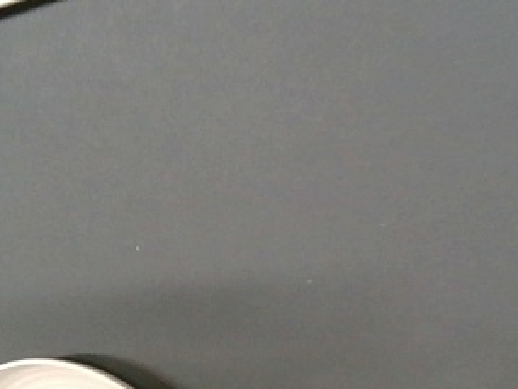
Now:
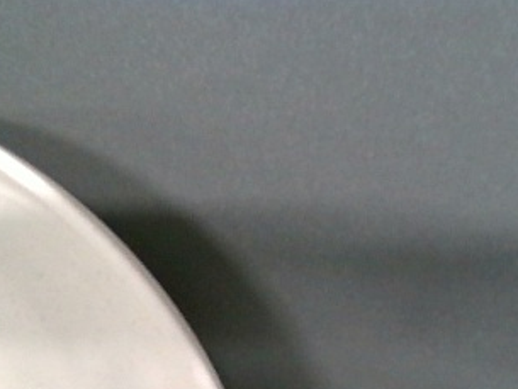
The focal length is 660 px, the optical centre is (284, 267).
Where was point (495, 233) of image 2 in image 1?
[260, 385]
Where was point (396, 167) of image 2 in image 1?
[226, 367]
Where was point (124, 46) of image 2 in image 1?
[136, 335]
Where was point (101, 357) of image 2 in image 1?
out of view
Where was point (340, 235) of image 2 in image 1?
out of view
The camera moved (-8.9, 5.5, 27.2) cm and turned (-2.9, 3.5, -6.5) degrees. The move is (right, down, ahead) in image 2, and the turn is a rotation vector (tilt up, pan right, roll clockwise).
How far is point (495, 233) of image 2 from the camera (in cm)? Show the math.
In image 1: (260, 385)
Lens distortion: small
With the camera's turn undone = (260, 385) rotated by (2.9, -3.5, 6.5) degrees = (209, 346)
Shift in x = 209 − 495 = -286 px
Pixels from centre = 209 − 284 = -75 px
Depth = (focal length × move right − pixels from centre × move ahead) / shift = (660 × (-8.9) − (-75) × 27.2) / (-286) = (-5874 − (-2040)) / (-286) = -3834 / (-286) = 13.4 cm
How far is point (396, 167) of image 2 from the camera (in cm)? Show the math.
In image 1: (226, 367)
Lens distortion: small
With the camera's turn undone = (226, 367) rotated by (2.9, -3.5, 6.5) degrees = (177, 324)
Shift in x = 177 − 396 = -219 px
Pixels from centre = 177 − 284 = -107 px
Depth = (focal length × move right − pixels from centre × move ahead) / shift = (660 × (-8.9) − (-107) × 27.2) / (-219) = (-5874 − (-2910.4)) / (-219) = -2963.6 / (-219) = 13.5 cm
